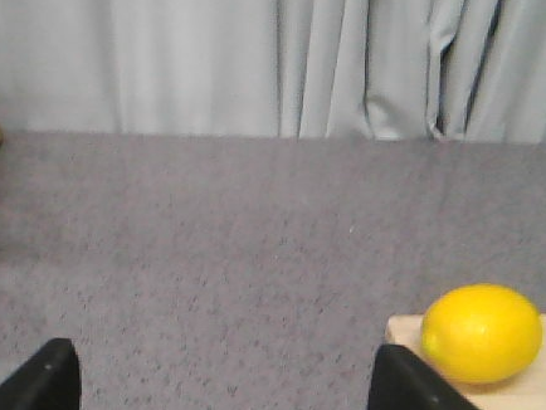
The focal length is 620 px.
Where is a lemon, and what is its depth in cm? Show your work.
Pixel: (482, 331)
Edge pixels: (481, 283), (481, 382)
Apparent size = 382 − 283 = 99 px
True size ≈ 6.7 cm
Distance = focal length × true size / apparent size = 620 × 6.7 / 99 = 42.0 cm
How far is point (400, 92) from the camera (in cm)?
74.4
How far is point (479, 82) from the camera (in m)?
0.75
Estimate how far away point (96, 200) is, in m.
0.64
